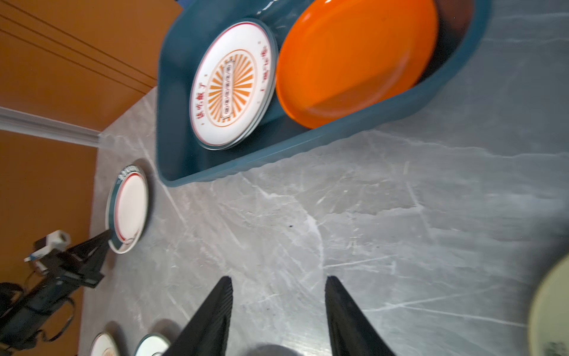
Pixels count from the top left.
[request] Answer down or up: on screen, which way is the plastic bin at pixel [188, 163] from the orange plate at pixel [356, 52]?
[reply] Down.
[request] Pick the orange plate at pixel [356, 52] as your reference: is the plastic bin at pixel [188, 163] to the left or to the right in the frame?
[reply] Left.
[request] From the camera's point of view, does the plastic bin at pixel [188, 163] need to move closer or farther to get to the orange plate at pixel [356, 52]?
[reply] Closer.
